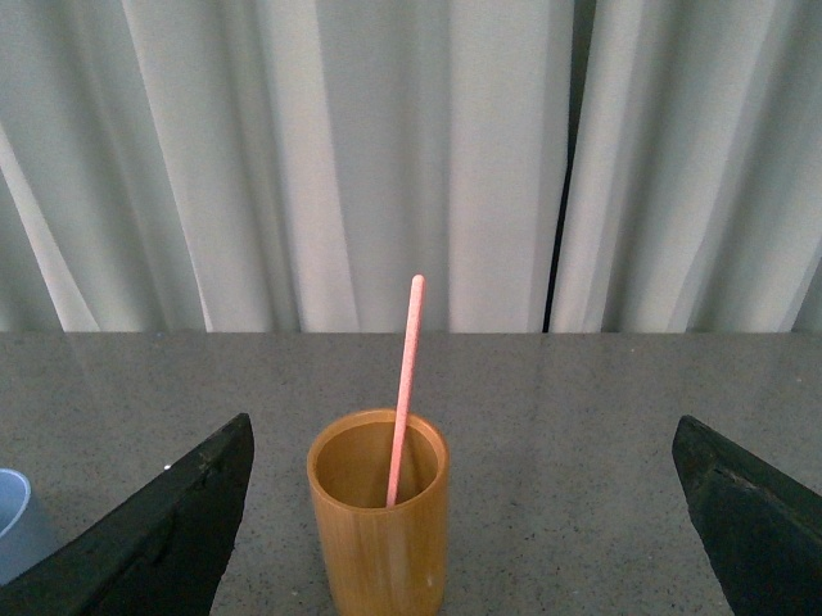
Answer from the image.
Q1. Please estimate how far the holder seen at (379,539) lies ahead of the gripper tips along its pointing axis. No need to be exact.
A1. About 10 centimeters, forward only.

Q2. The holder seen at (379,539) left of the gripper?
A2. yes

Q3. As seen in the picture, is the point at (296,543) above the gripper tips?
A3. No.

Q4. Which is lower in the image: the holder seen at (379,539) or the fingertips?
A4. In the image, the holder seen at (379,539) appears lower than the fingertips.

